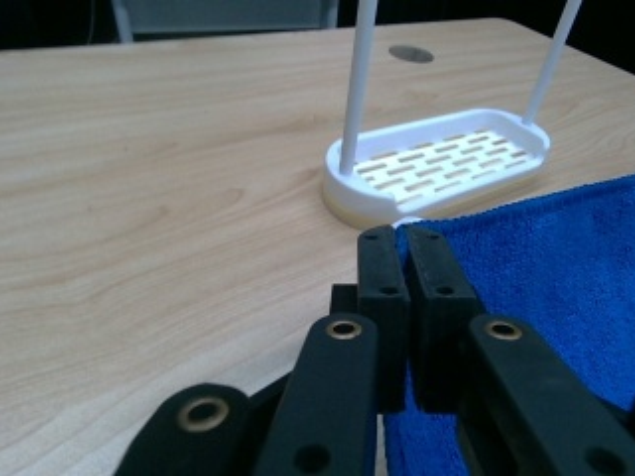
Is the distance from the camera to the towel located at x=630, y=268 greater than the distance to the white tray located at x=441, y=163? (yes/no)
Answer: no
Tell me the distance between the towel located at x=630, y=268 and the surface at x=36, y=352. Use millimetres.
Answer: Somewhere around 246 millimetres.
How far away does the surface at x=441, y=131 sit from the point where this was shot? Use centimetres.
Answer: Roughly 29.5 centimetres.
